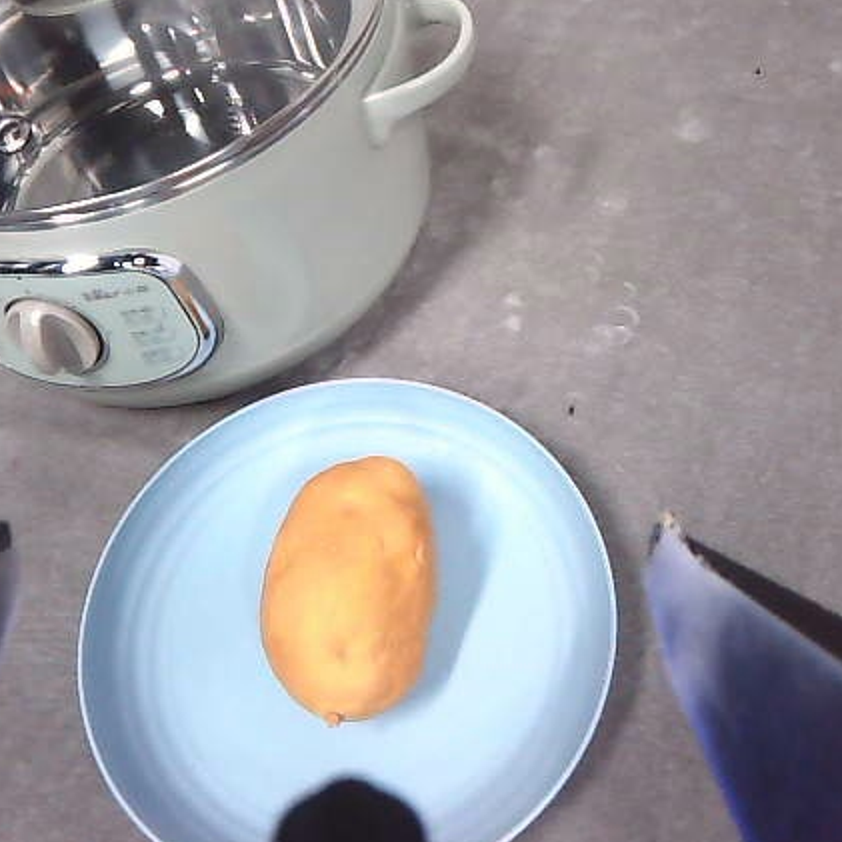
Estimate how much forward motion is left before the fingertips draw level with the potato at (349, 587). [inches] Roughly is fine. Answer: 5
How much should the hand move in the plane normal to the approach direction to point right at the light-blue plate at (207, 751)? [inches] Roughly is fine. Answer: left 2, down 7
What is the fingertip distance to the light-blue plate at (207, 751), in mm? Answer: 231
